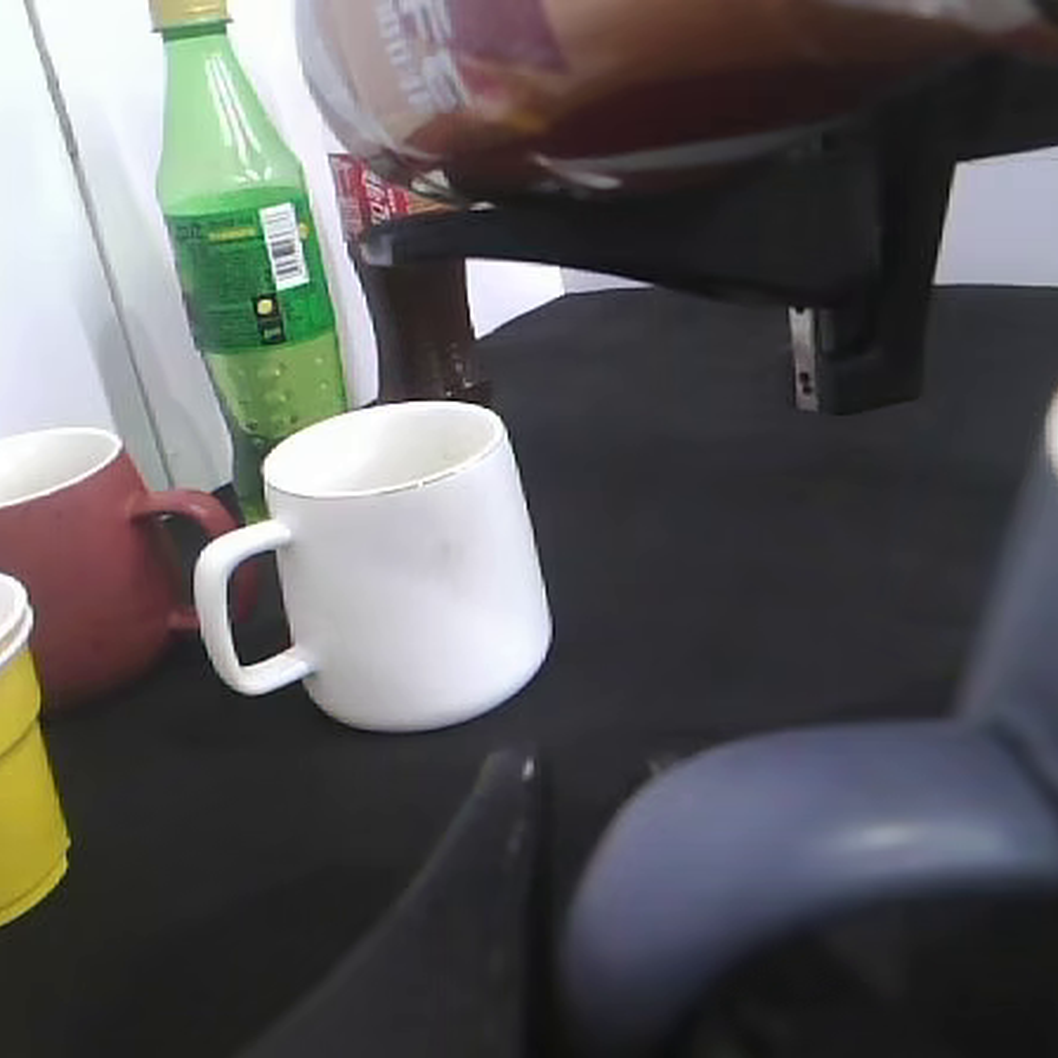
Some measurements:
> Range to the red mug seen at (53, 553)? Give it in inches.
15.8
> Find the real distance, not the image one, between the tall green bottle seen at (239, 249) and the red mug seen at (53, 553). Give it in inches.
6.0
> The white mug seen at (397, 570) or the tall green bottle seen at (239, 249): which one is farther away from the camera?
tall green bottle
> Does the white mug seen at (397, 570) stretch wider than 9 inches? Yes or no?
no
